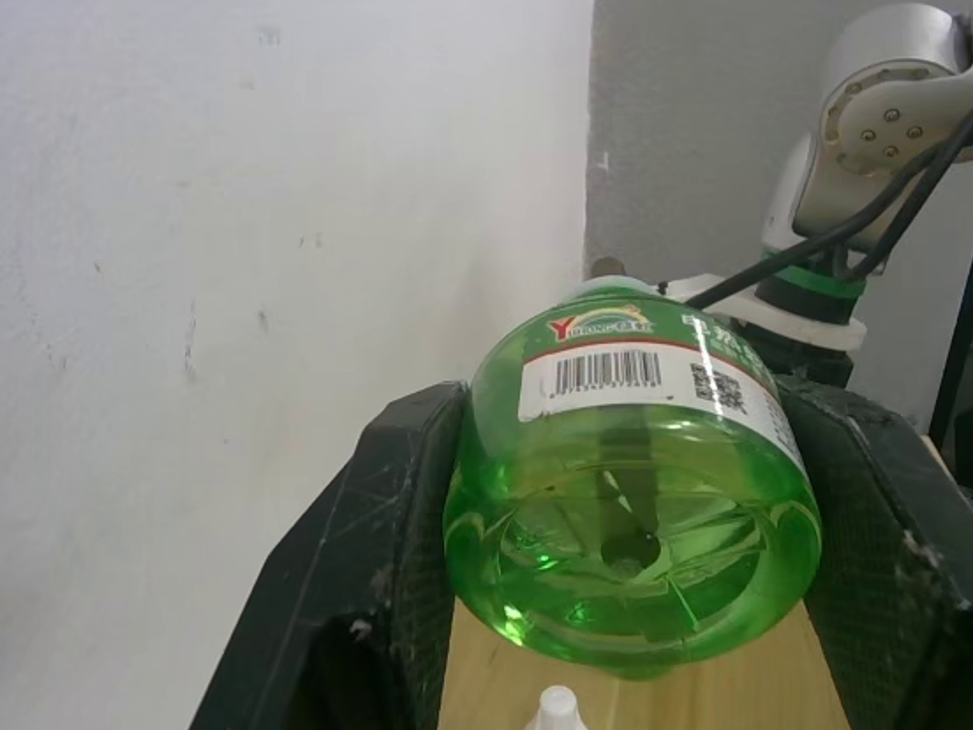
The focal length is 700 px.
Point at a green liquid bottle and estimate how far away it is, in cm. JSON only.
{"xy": [635, 524], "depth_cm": 7.6}
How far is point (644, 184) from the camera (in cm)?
61.8
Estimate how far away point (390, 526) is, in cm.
6.4
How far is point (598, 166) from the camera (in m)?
0.622
